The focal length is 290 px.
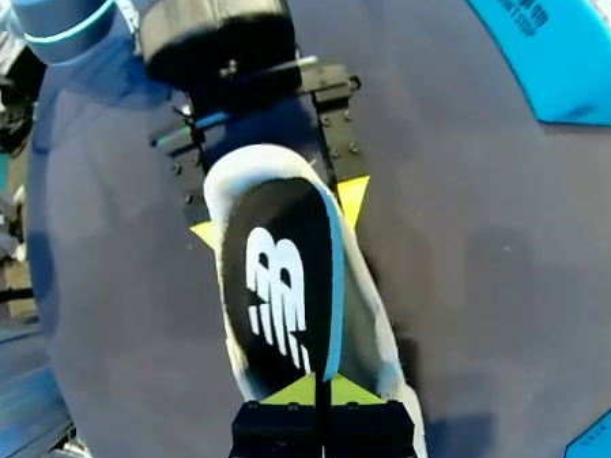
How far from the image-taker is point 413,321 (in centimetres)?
21.0

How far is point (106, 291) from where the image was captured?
0.773 ft

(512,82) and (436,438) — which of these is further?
(512,82)

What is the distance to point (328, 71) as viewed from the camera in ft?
0.478

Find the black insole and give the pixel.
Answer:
(278, 296)

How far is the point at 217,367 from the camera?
21.9 centimetres

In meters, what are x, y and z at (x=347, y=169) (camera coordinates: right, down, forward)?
(0.025, -0.036, 0.169)

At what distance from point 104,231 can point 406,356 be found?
310 millimetres

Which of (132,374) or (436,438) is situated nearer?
(436,438)

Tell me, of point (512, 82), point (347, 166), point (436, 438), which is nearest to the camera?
point (347, 166)

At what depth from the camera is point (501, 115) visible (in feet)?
0.721

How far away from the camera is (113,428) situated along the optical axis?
8.67 inches

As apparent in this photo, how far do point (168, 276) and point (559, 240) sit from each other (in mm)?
376

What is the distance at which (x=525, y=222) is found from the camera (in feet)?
0.683

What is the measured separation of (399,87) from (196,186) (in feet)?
0.627

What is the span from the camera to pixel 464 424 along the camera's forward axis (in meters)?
0.193

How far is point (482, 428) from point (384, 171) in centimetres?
26.5

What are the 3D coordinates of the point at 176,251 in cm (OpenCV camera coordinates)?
(-11.3, 1.7, 23.2)
